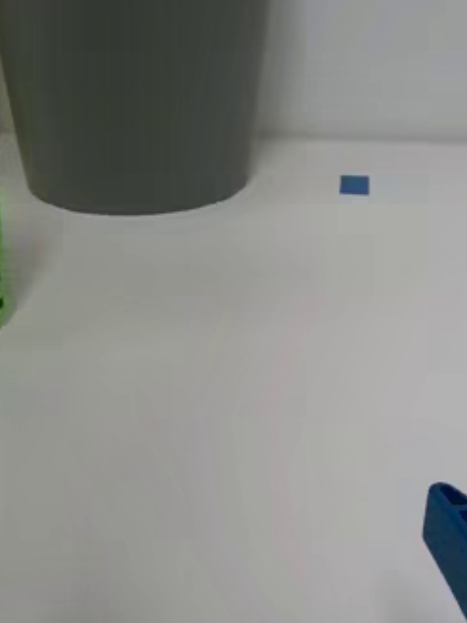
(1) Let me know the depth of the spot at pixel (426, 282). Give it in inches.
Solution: The camera is 15.2 in from the spot at pixel (426, 282).
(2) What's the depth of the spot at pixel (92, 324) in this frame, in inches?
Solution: Maybe 13.4 in.
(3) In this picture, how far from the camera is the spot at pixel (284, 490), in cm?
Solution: It's 25.1 cm away.
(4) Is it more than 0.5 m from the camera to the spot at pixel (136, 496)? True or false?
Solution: False.
